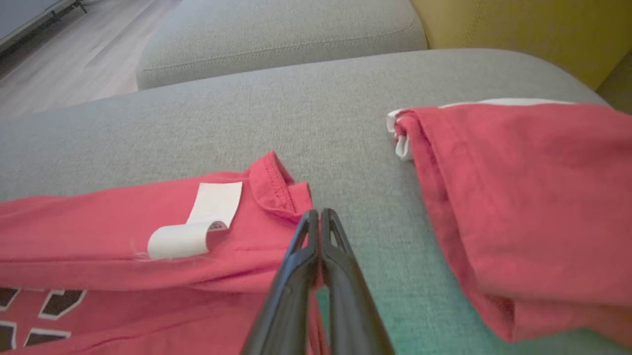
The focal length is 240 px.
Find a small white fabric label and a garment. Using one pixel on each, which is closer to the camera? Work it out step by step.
Small white fabric label: pixel (176, 240), depth ≈ 10.0 cm
Garment: pixel (150, 304), depth ≈ 12.8 cm
Compare the depths: 10.0 < 12.8
Answer: small white fabric label
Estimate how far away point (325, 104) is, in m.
0.22
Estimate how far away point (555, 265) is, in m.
0.09
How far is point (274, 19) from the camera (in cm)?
40.8
